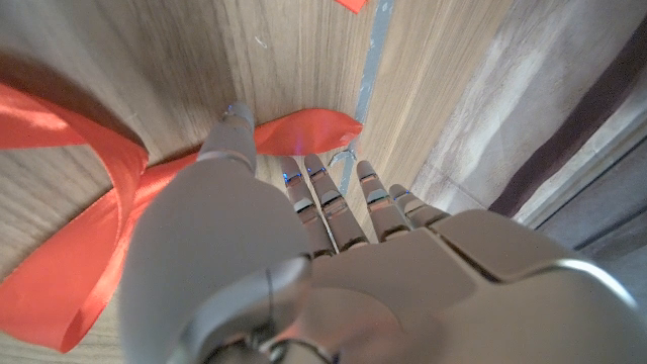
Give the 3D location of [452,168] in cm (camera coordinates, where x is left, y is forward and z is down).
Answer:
(-27.1, 45.7, -3.6)

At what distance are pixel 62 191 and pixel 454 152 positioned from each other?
516 millimetres

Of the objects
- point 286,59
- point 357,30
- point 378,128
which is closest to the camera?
point 286,59

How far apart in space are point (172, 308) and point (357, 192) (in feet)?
1.071

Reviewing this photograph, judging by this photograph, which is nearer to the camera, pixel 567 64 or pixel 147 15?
pixel 147 15

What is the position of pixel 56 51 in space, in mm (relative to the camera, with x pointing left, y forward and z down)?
(96, 83, -46)

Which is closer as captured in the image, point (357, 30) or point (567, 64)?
point (357, 30)

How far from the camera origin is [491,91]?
354 mm

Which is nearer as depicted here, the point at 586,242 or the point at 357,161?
the point at 357,161

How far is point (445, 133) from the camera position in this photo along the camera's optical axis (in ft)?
1.453

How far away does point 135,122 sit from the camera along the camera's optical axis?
112 millimetres

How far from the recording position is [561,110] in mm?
296

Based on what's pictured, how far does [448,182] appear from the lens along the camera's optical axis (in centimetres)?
47.6

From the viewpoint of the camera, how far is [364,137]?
0.265 meters

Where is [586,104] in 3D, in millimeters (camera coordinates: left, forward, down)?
(-325, 274, -92)

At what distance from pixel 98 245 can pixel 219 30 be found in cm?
11.2

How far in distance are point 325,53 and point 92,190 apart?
157mm

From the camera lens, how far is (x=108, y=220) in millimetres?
113

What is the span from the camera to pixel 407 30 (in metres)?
0.200

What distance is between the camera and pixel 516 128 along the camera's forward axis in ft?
1.131

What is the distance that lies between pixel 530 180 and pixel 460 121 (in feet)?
0.448

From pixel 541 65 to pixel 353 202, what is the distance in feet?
0.988

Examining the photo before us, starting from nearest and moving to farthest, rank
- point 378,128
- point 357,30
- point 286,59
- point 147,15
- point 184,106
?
point 147,15, point 184,106, point 286,59, point 357,30, point 378,128
